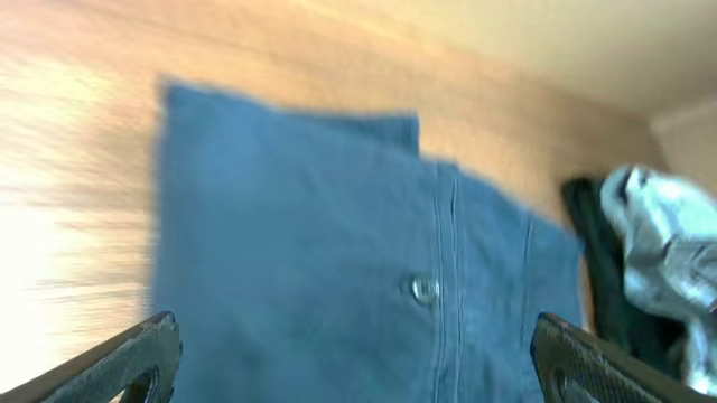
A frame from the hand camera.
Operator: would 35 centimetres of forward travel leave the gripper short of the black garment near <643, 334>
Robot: No.
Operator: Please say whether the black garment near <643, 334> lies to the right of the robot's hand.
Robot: Yes.
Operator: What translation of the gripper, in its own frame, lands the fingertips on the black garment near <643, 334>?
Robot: Right: 29.7 centimetres; down: 21.6 centimetres; forward: 20.6 centimetres.
